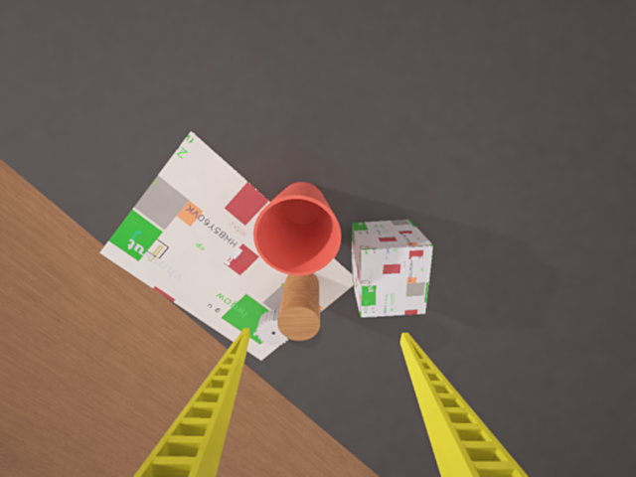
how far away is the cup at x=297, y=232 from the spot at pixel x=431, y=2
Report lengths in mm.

267 mm

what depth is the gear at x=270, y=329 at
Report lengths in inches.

15.8 in

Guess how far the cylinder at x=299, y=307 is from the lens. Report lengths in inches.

12.3 in

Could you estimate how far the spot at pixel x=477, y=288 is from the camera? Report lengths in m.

0.403 m

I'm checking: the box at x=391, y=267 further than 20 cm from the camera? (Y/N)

Y

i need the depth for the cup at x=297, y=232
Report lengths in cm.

33.6 cm

